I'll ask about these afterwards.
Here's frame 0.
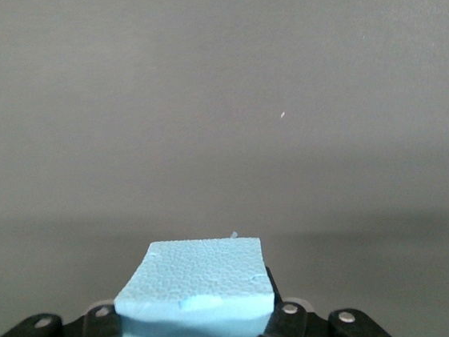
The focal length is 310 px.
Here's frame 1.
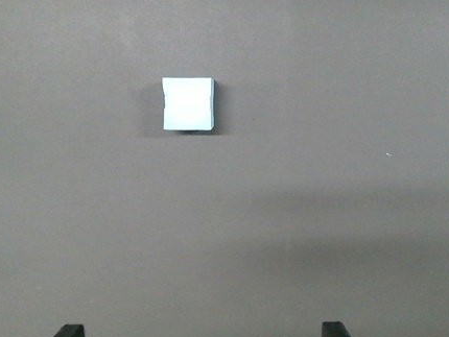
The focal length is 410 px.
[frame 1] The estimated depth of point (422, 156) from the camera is 559 millimeters.
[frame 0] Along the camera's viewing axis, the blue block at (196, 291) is 120 millimeters out.
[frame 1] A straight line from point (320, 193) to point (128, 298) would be 332 millimeters long.
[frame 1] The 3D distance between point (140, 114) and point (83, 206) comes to 158 millimeters.
